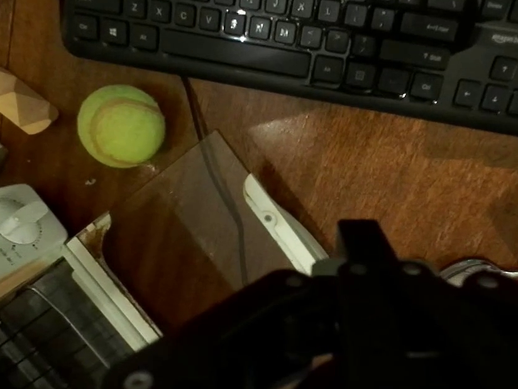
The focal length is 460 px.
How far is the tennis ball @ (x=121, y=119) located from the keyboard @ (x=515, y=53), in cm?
Close to 27.7 cm.
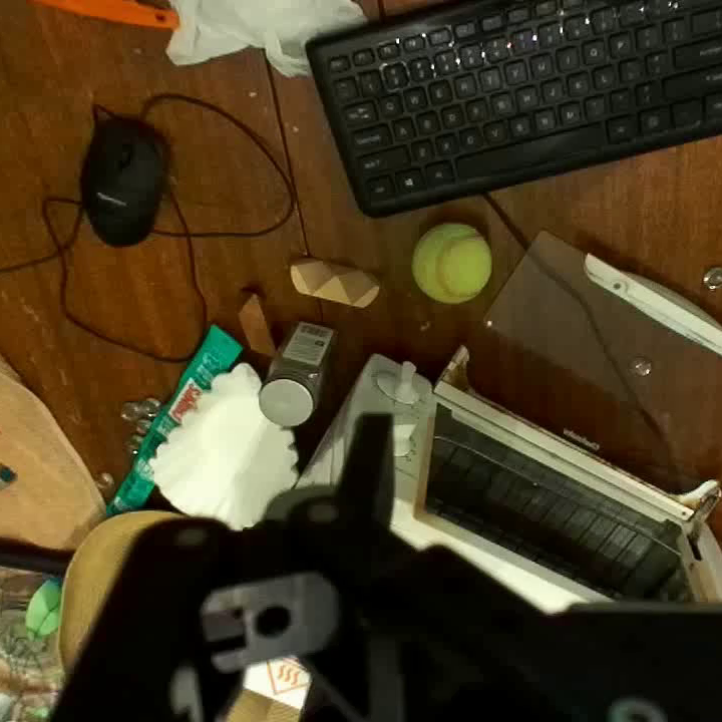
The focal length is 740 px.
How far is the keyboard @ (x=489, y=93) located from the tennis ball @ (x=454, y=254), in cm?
Close to 12.0 cm.
